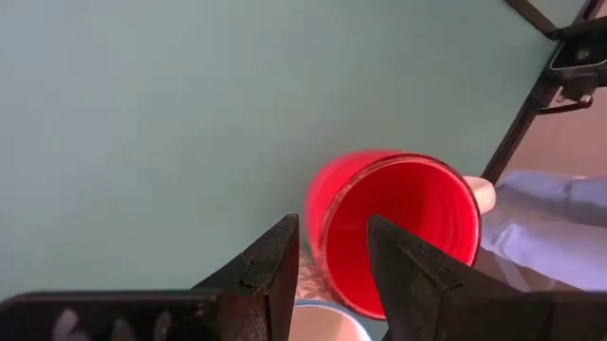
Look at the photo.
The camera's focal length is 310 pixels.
Which is farther out, pixel column 210, row 53 or pixel column 273, row 242?
A: pixel column 273, row 242
B: pixel column 210, row 53
B
How far from the camera would you say pixel column 279, row 73 is?
A: 22.6 centimetres
B: 15.6 centimetres
C: 10.8 centimetres
D: 32.8 centimetres
A
Find out if pixel column 257, row 195 is farther than 50 centimetres from the camera
A: Yes
B: No
B
Of the two, pixel column 567, row 88 and pixel column 82, row 188, which is closest to the camera?
A: pixel column 567, row 88
B: pixel column 82, row 188
B
